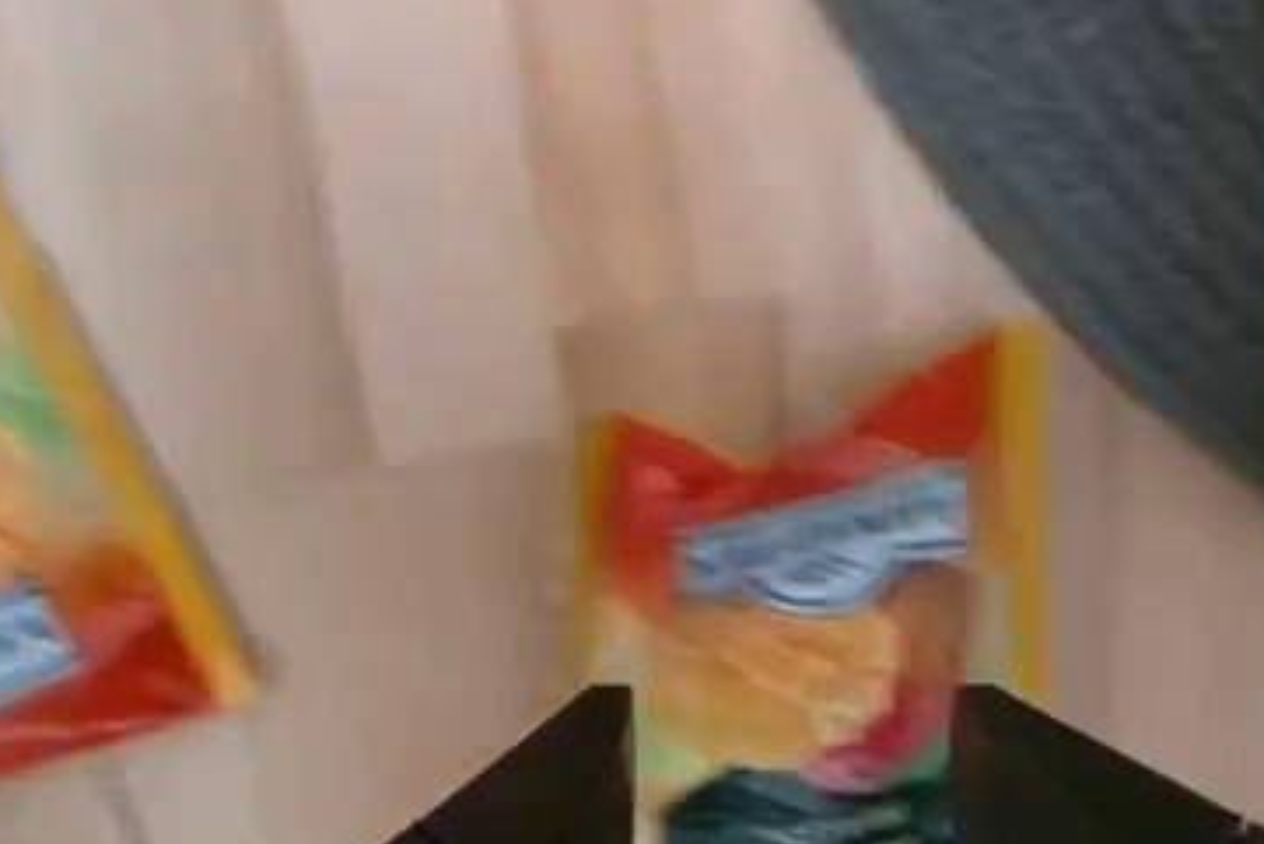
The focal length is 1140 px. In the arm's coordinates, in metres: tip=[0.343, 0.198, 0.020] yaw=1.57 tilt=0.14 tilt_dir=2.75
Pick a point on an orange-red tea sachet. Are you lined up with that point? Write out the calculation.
Orange-red tea sachet: pixel (807, 646)
Going straight down, the gripper lands at: (776, 675)
Gap right in the picture ≈ 0.004 m
Gap up in the picture ≈ 0.003 m
Picture right, in the arm's axes = (cos(yaw), sin(yaw)) = (cos(1.57), sin(1.57)) = (0.001, 1.000)
Picture up, in the arm's axes = (-sin(yaw), cos(yaw)) = (-1.000, 0.001)
Move = gap right · picture right + gap up · picture up = 0.004 · (0.001, 1.000) + 0.003 · (-1.000, 0.001) = (-0.003, 0.004) m
New position = tip + move = (0.343, 0.198) + (-0.003, 0.004) = (0.340, 0.202) m
Distance to move = √((-0.003)² + 0.004²) = 0.005 m
Lined up (within 0.02 m)? 0.005 < 0.02, so yes
